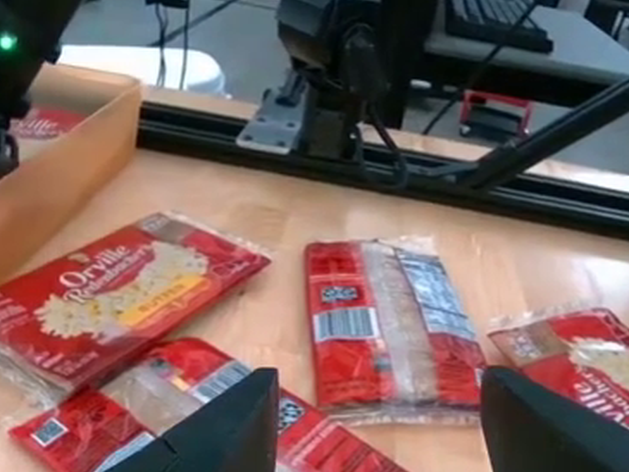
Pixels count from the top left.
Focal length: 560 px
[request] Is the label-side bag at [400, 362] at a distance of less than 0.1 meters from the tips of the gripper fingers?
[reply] no
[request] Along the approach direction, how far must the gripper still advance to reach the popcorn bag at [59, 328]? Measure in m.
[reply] Still 0.178 meters.
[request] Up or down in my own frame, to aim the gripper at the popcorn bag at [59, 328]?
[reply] In the gripper frame, the vertical direction toward the popcorn bag at [59, 328] is down.
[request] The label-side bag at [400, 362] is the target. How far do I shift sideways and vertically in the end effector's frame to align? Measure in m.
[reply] You'd move 0.031 meters to the right and 0.087 meters down.
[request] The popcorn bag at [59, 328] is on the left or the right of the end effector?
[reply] left
